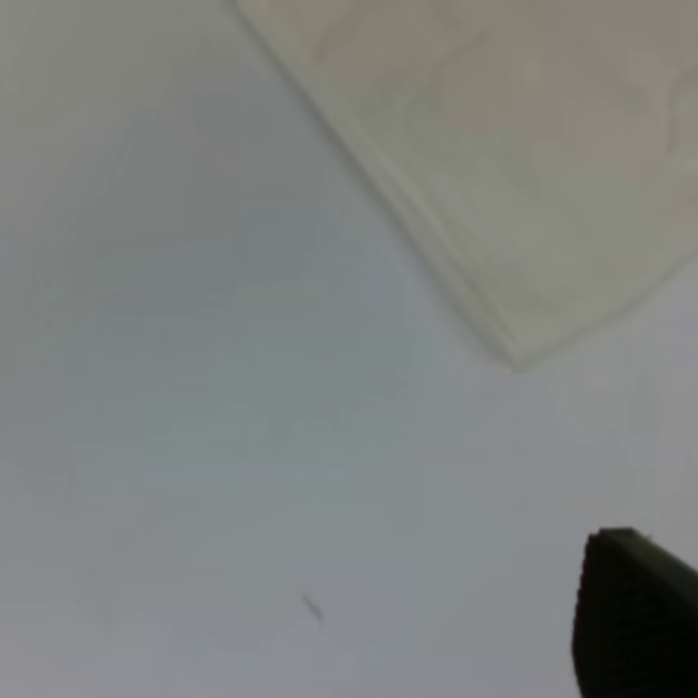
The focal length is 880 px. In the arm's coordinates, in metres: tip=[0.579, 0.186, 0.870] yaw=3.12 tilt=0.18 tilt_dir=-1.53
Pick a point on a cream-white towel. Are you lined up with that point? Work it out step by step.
Cream-white towel: at (525, 131)
Going straight down, the gripper lands at: (259, 353)
Error right in the picture ≈ 0.073 m
Error up in the picture ≈ 0.063 m
Picture right, in the arm's axes = (cos(yaw), sin(yaw)) = (cos(3.12), sin(3.12)) = (-1.000, 0.022)
Picture up, in the arm's axes = (-sin(yaw), cos(yaw)) = (-0.022, -1.000)
Move = error right × picture right + error up × picture up = 0.073 × (-1.000, 0.022) + 0.063 × (-0.022, -1.000) = (-0.074, -0.061) m
Goal = tip + move = (0.579, 0.186) + (-0.074, -0.061) = (0.505, 0.125) m
Distance to move = √((-0.074)² + (-0.061)²) = 0.096 m
Lined up (within 0.02 m)? 0.096 ≥ 0.02, so no
